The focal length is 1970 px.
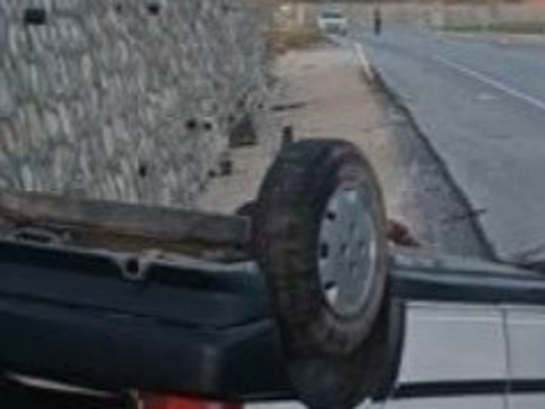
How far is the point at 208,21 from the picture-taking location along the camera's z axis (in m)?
25.6

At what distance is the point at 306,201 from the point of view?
4411mm

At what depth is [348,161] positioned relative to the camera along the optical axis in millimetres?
4584

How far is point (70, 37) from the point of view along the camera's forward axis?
12447mm

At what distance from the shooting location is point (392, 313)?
15.6ft

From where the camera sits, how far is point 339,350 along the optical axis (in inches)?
176

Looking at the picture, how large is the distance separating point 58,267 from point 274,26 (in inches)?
2833

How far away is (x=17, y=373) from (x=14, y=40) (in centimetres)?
640

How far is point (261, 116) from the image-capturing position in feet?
104

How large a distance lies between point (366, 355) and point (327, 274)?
0.30 metres

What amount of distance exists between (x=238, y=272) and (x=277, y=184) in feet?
0.77

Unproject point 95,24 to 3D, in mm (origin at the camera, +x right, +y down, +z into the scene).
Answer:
(-1242, -1266, 13799)

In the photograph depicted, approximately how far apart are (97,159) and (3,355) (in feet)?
26.9

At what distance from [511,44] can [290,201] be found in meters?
69.2

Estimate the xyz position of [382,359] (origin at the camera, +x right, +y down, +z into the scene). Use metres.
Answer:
(0.26, 0.37, 4.70)

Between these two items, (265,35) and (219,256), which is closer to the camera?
(219,256)

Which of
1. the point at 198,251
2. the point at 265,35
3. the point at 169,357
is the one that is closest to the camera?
the point at 169,357

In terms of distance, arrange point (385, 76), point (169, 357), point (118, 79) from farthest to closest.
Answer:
point (385, 76), point (118, 79), point (169, 357)

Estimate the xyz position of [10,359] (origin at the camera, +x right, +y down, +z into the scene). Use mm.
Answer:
(-572, 339, 4288)

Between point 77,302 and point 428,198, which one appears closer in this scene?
point 77,302

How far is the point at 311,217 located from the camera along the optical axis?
4.40 m

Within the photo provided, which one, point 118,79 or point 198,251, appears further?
point 118,79

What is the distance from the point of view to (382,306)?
4705 mm
